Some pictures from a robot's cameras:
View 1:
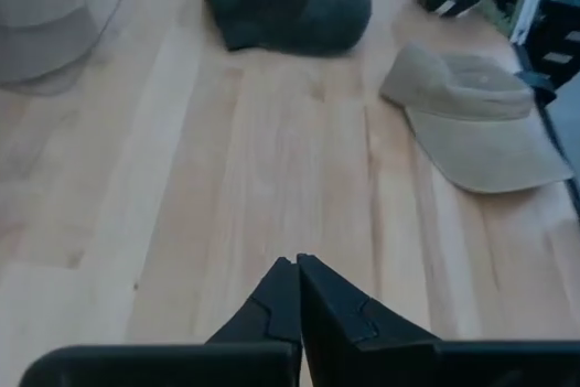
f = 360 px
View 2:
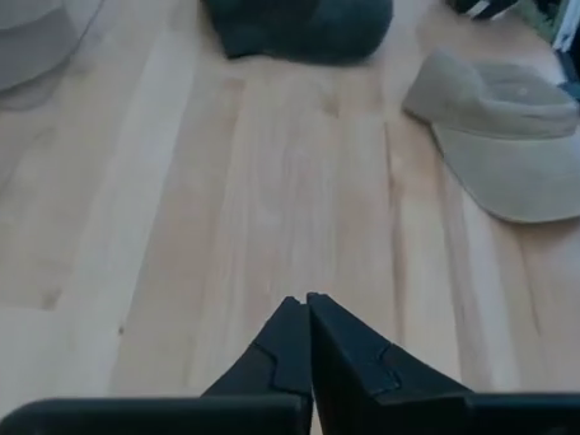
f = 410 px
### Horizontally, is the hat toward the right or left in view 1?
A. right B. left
A.

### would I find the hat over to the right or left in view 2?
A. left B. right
B.

